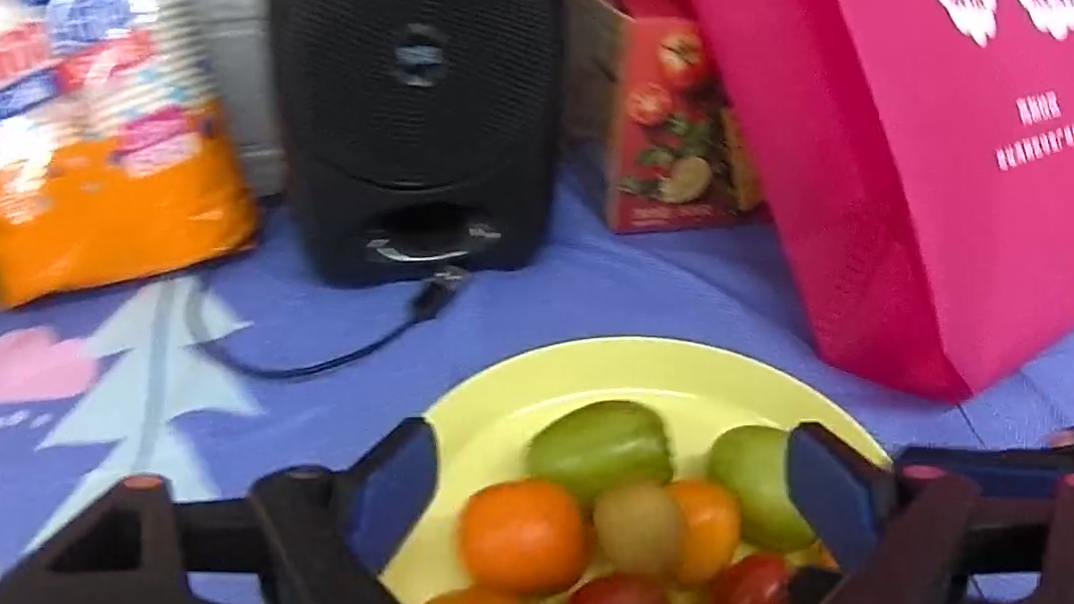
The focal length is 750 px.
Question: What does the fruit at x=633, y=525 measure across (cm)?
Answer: 2.5 cm

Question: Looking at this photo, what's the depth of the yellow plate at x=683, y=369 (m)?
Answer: 0.291 m

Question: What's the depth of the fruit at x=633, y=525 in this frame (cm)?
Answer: 20.5 cm

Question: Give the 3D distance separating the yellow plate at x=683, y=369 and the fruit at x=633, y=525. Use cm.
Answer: 9.4 cm

